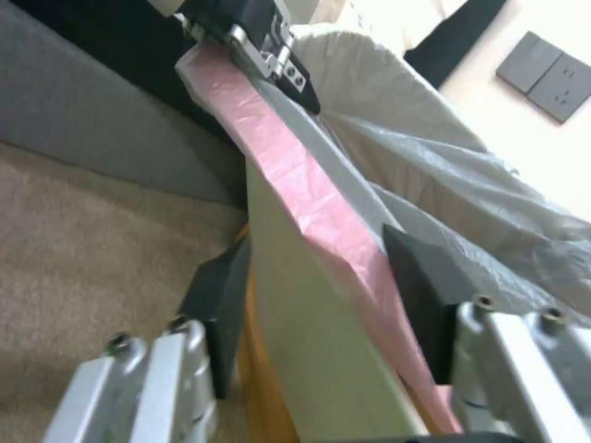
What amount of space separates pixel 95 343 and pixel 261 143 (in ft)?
1.45

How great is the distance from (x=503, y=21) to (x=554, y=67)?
0.527 feet

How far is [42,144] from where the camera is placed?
522mm

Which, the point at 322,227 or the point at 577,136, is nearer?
the point at 322,227

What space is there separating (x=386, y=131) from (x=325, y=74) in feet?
0.20

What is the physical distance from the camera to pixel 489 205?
0.582 feet

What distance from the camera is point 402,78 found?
0.23 meters

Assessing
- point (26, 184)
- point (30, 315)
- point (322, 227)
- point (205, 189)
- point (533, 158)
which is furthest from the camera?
point (205, 189)

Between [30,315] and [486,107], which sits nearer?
[30,315]

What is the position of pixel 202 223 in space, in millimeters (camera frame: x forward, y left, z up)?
(773, 239, 1)

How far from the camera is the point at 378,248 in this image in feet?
0.41

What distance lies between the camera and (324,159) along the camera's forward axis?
158 millimetres

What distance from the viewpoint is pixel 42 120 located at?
1.623ft

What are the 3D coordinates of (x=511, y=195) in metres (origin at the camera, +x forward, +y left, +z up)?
(0.171, -0.124, 0.012)

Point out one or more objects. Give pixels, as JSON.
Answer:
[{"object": "band", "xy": [289, 185]}]

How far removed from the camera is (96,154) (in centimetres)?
57.8

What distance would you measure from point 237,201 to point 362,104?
0.69 metres

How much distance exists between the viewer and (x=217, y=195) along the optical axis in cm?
82.9
